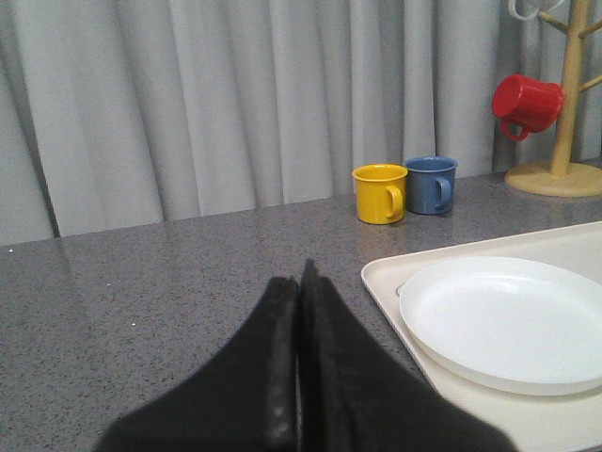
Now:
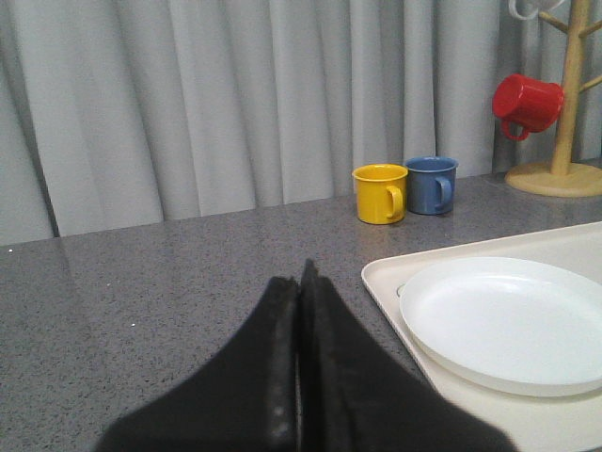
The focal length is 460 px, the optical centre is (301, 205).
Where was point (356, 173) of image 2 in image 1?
[355, 173]
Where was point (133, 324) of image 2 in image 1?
[133, 324]
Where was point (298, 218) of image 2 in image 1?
[298, 218]
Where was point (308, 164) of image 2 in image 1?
[308, 164]
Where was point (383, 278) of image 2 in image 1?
[382, 277]
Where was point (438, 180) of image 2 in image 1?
[438, 180]
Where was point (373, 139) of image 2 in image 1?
[373, 139]
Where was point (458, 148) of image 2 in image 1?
[458, 148]
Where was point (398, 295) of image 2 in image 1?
[397, 294]
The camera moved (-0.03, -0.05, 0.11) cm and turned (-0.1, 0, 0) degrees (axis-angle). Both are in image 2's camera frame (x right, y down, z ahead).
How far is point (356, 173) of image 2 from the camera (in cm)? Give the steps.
Same point in image 1: (355, 173)
Lens distortion: small
Corrected for the turn = (355, 173) rotated by (0.1, 0, 0) degrees = (355, 172)
Shift in x = 355 - 356 = -1 px, too small to triangulate
Depth ≈ 66.9 cm
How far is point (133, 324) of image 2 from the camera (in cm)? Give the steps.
Same point in image 1: (133, 324)
Lens distortion: small
Corrected for the turn = (133, 324) rotated by (0.1, 0, 0) degrees = (133, 323)
Shift in y = 323 - 324 = -1 px, too small to triangulate
Depth ≈ 46.9 cm
